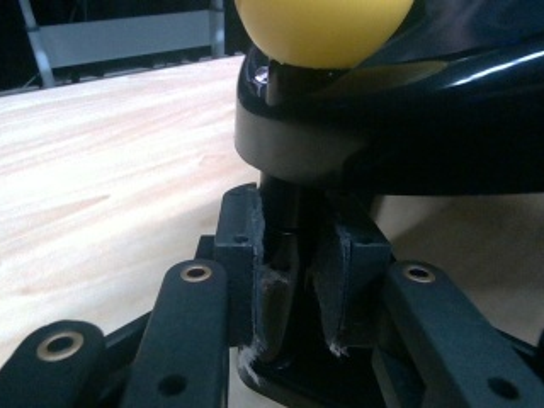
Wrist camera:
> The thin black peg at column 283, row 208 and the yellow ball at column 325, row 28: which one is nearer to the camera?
yellow ball
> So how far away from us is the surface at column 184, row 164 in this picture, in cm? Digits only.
25.1
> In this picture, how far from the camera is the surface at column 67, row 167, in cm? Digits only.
23.8
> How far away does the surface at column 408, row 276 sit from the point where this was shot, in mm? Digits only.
73
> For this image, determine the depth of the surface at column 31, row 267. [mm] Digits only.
170
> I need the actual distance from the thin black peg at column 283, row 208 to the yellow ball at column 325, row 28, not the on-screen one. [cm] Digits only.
4.4
